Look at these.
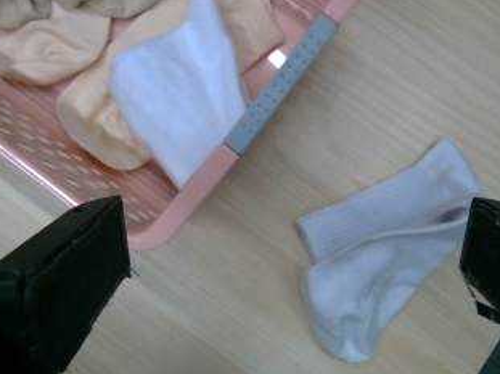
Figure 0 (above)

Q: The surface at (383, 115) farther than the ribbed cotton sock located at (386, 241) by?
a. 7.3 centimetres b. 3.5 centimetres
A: b. 3.5 centimetres
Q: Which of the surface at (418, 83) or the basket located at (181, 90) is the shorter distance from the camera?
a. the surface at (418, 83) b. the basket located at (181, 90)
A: b. the basket located at (181, 90)
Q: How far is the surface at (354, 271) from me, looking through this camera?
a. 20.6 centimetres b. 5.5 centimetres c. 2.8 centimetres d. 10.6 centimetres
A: a. 20.6 centimetres
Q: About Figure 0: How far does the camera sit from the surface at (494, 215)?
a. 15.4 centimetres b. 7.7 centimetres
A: b. 7.7 centimetres
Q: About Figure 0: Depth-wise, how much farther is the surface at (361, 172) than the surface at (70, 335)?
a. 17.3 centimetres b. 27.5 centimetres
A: a. 17.3 centimetres
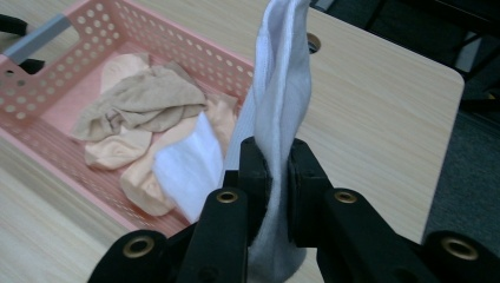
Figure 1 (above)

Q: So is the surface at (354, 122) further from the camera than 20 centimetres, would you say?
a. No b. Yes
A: b. Yes
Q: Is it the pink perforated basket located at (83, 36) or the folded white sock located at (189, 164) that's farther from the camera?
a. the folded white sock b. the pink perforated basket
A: b. the pink perforated basket
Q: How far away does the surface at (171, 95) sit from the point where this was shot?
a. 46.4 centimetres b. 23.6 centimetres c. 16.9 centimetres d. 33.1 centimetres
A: d. 33.1 centimetres
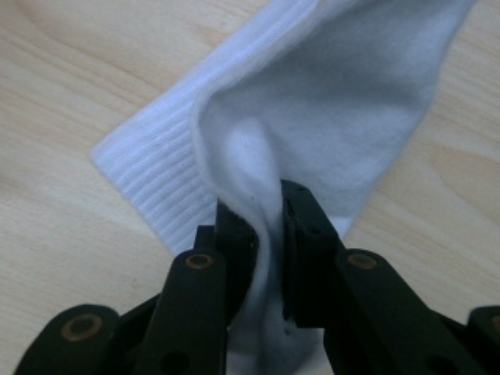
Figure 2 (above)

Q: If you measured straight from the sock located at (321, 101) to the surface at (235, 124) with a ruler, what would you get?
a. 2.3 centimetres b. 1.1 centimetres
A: a. 2.3 centimetres
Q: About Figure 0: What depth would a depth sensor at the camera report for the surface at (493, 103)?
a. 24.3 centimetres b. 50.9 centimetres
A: a. 24.3 centimetres
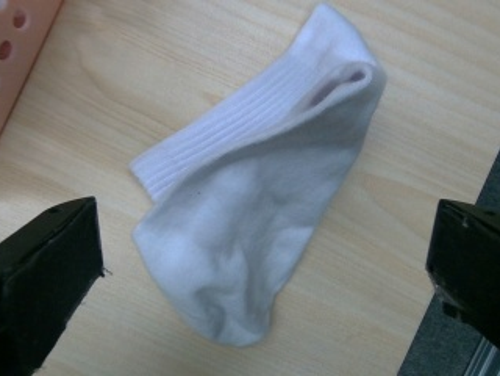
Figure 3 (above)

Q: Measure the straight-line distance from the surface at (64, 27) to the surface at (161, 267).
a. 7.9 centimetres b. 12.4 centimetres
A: b. 12.4 centimetres
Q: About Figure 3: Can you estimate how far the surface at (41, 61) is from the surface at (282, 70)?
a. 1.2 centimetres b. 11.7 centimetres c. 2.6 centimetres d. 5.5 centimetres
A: b. 11.7 centimetres
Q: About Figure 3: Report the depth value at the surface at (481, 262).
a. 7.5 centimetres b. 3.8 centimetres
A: a. 7.5 centimetres
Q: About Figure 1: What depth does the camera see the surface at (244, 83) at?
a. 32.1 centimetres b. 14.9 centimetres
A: a. 32.1 centimetres
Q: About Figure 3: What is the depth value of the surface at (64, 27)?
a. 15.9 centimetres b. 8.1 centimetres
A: a. 15.9 centimetres
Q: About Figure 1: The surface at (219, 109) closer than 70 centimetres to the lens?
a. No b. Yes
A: b. Yes
